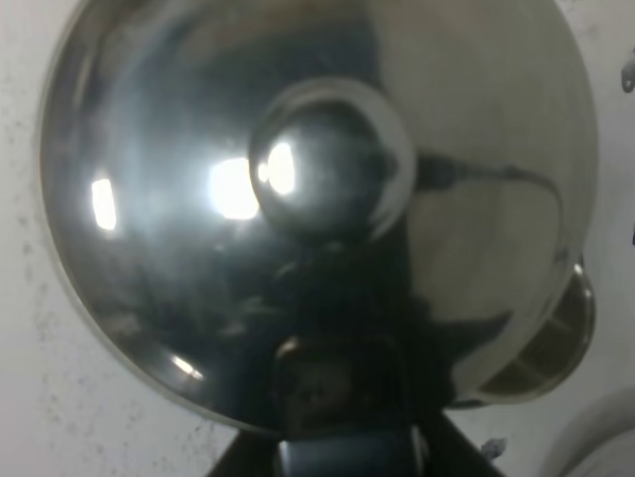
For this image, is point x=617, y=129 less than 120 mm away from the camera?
No
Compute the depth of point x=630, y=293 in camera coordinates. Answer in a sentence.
The estimated depth of point x=630, y=293 from the camera is 275 mm.
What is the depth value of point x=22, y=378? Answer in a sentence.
Point x=22, y=378 lies at roughly 234 mm from the camera.
